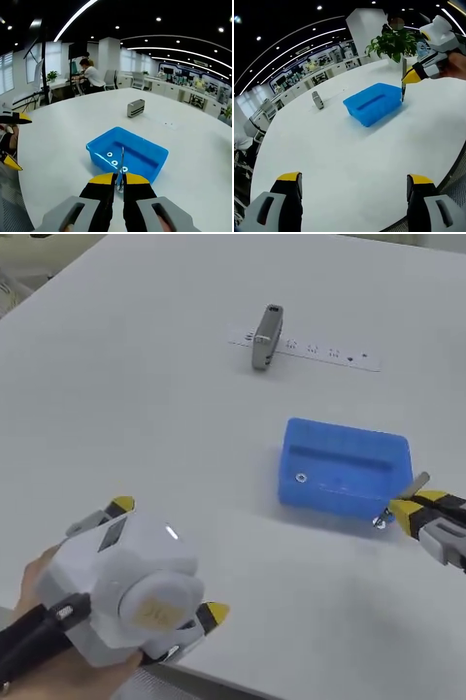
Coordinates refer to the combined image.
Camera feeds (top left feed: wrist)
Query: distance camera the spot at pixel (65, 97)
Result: ~2.54 m
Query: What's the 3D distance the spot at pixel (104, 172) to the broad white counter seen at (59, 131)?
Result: ~0.25 m
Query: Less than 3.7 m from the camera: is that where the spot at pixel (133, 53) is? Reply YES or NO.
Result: NO
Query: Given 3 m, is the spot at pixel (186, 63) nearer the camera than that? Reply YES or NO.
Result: NO
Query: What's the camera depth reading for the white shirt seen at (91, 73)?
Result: ~2.06 m
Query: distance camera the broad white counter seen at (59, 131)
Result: ~0.36 m
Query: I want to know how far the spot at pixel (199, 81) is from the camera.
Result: ~3.22 m
